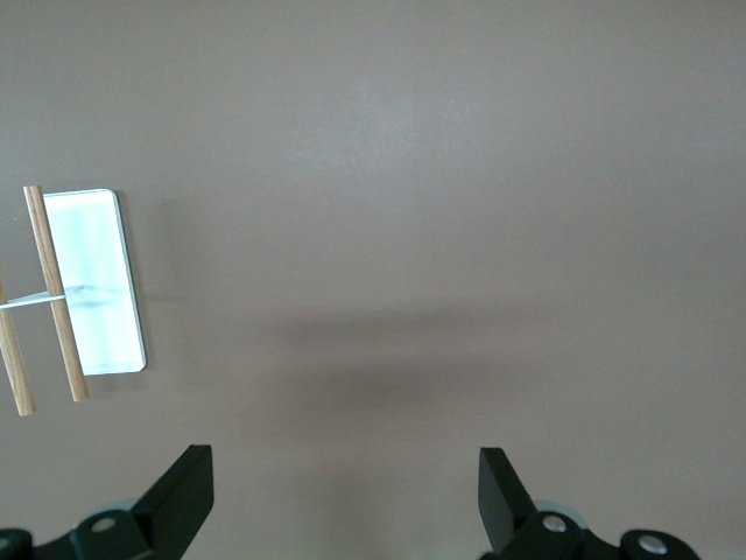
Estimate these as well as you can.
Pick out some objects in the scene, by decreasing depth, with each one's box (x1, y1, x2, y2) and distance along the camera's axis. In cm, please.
- white rectangular tray: [44, 189, 147, 376], 57.7 cm
- wooden stick frame: [0, 186, 89, 415], 49.6 cm

